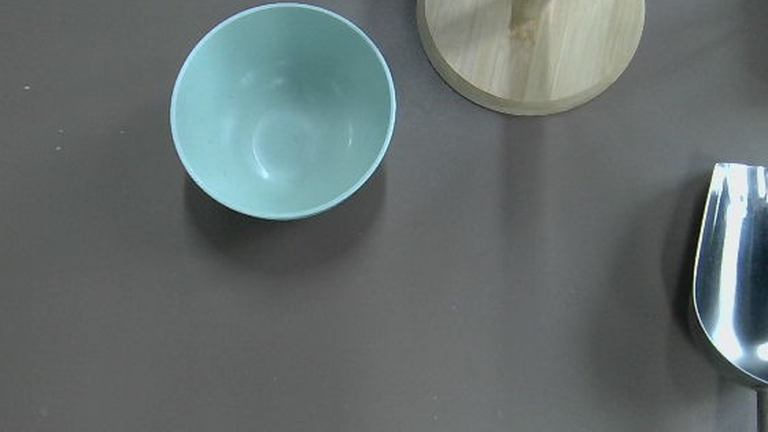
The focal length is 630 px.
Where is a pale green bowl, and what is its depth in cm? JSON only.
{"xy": [284, 99], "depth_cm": 42.4}
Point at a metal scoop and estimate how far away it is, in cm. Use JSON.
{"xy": [730, 284], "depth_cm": 37.2}
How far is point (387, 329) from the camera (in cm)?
40.9
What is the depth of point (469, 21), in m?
0.425
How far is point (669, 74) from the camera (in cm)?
42.1
